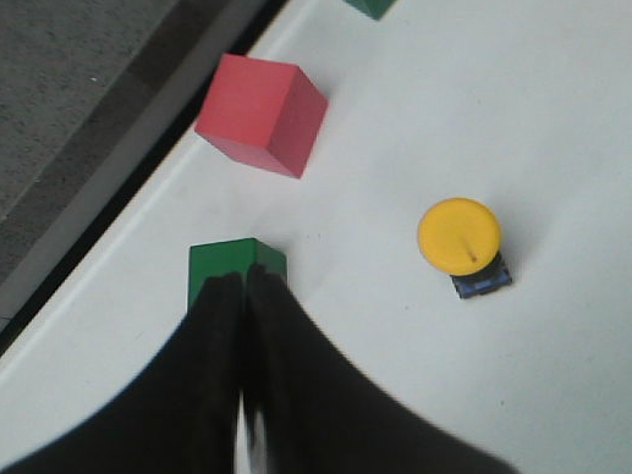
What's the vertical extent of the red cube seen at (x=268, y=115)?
Around 5.9 cm.
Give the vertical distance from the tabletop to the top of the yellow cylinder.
Around 7.5 cm.
